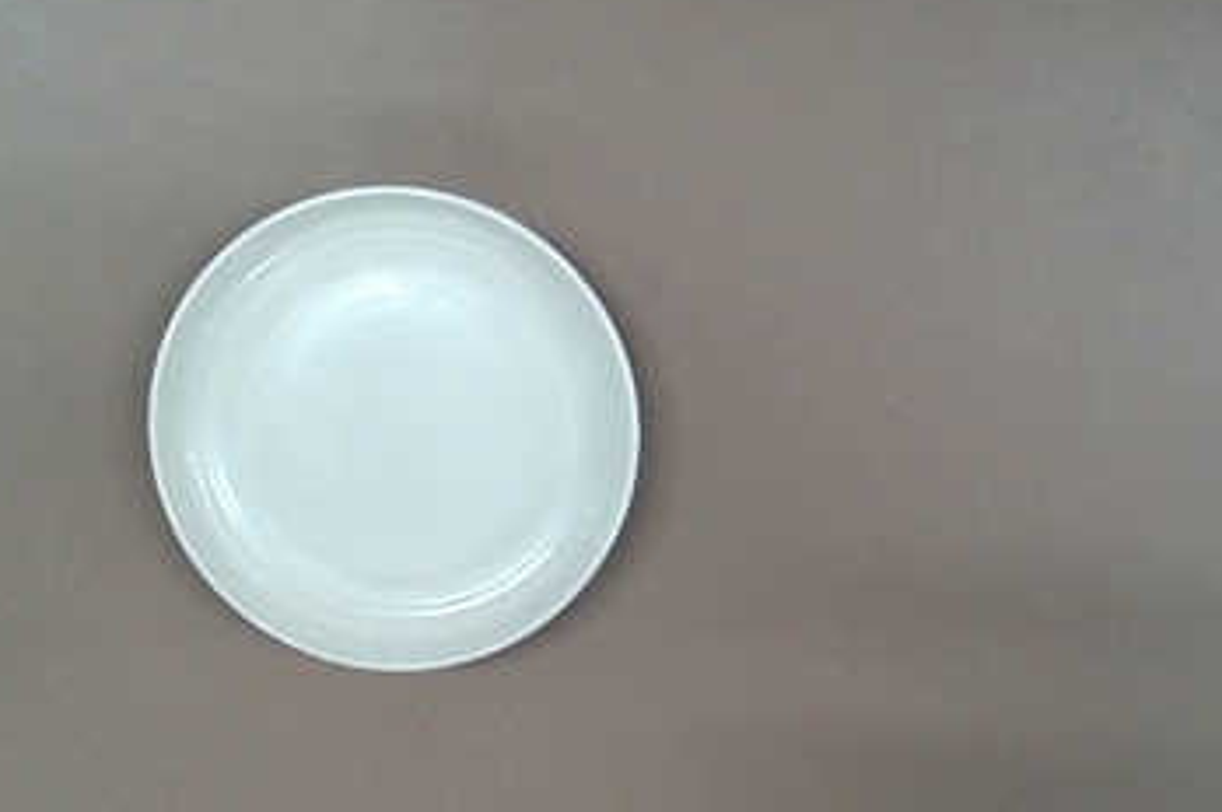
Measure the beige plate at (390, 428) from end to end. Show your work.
True span ~ 20.0 cm
Opposite edges: (148, 428), (639, 428)
Apparent span = 639 - 148 = 491 px
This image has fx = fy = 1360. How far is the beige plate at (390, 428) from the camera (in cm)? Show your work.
Depth = focal length * true span / apparent span = 1360 * 20.0 / 491 = 55.4 cm
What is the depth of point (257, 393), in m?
0.564
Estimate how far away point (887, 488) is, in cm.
58.3
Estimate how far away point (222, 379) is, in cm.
56.0
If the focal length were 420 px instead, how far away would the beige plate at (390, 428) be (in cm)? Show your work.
Depth = focal length * true span / apparent span = 420 * 20.0 / 491 = 17.1 cm
